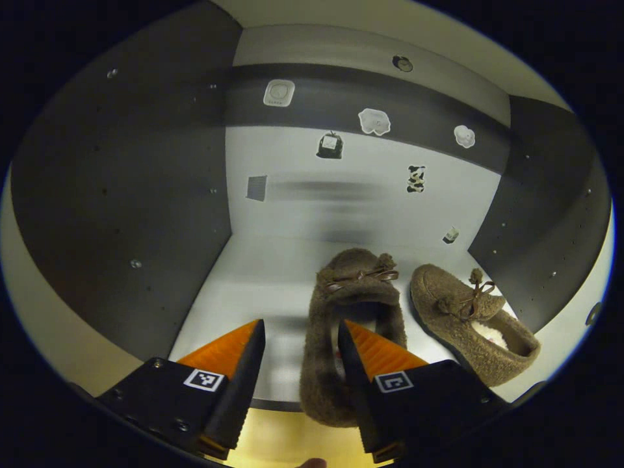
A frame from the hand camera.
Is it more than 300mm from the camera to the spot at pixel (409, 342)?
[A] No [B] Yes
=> [A]
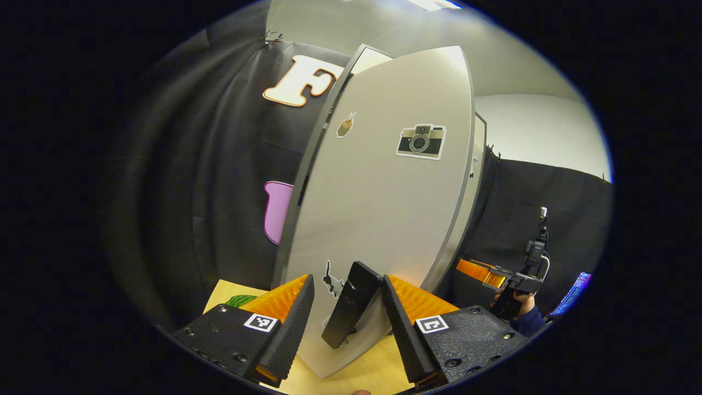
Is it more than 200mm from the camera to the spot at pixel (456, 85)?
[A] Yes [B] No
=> [B]
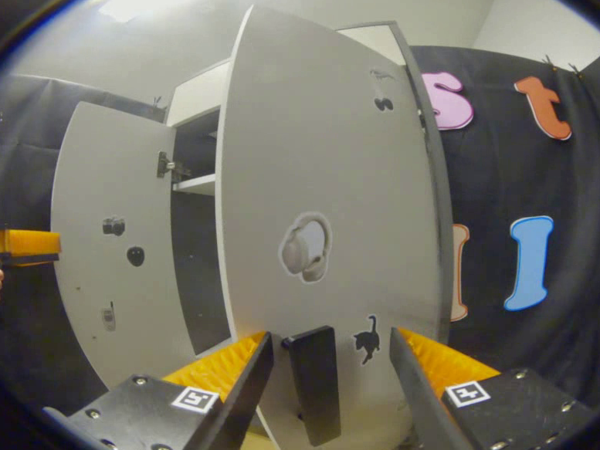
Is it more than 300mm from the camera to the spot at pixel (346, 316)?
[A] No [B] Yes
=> [A]
